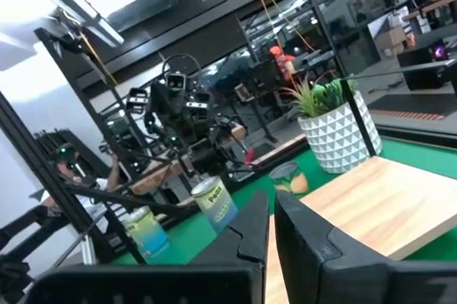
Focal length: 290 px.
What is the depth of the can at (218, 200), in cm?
57.1
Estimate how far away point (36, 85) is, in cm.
201.4
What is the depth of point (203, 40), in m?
3.31
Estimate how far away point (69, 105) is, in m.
2.10
